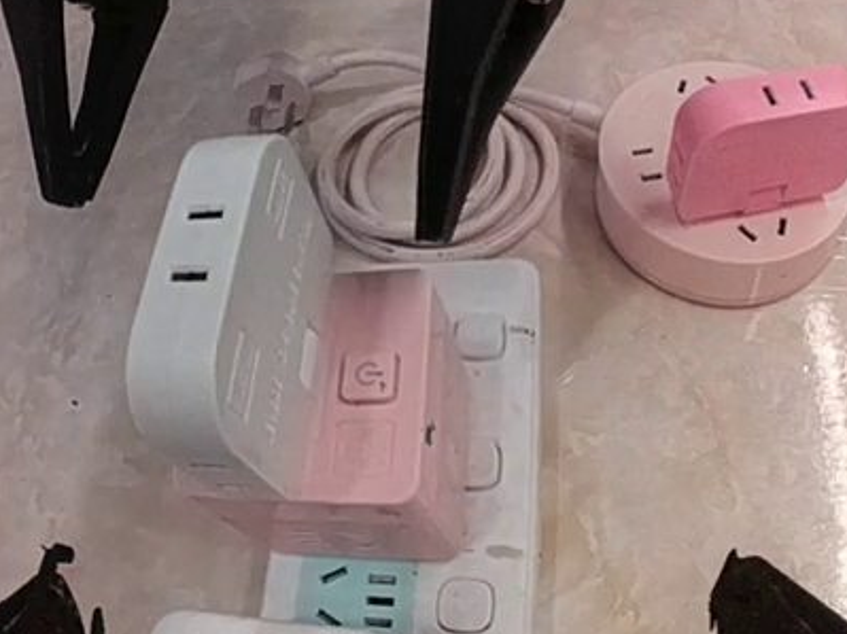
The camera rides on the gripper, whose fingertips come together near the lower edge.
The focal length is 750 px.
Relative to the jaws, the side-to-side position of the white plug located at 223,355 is 0.027 m to the left.
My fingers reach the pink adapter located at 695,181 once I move 0.094 m to the right, 0.009 m up and 0.141 m forward.
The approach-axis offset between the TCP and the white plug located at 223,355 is 0.035 m.
